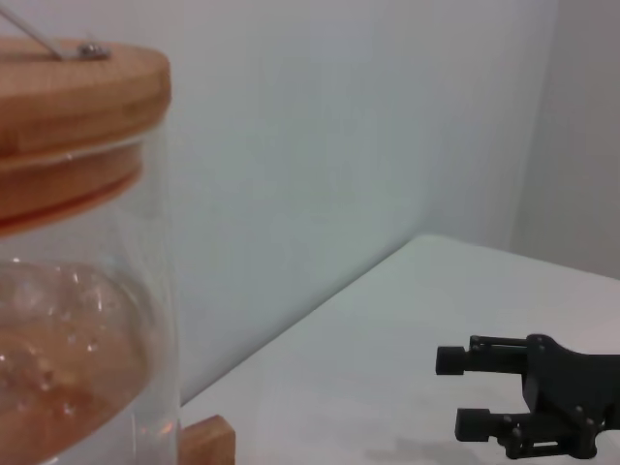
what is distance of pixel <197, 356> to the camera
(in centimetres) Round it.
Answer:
About 51 centimetres.
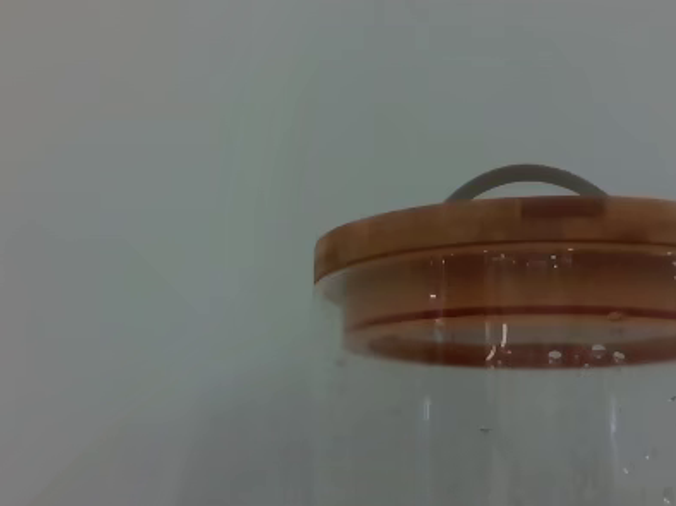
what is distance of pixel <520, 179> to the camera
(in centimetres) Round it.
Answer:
About 47 centimetres.
